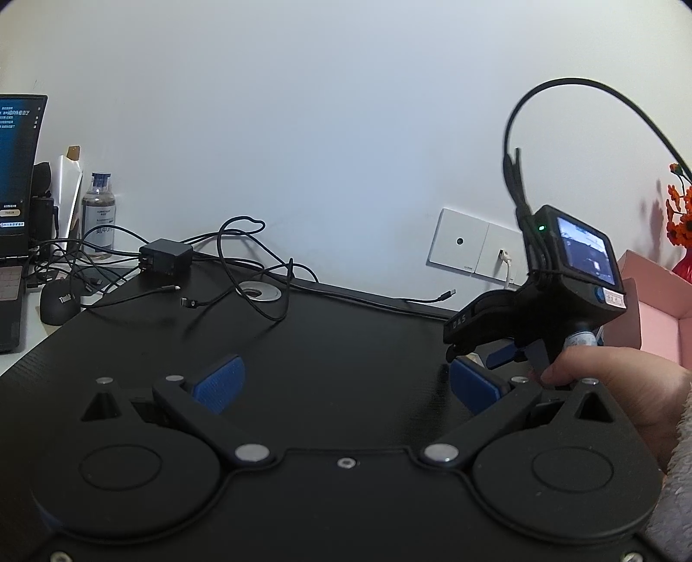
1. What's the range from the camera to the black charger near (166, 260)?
0.359 meters from the camera.
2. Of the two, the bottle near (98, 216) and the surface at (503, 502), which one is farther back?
The bottle near (98, 216) is farther.
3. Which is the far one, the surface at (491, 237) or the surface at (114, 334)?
It's the surface at (491, 237).
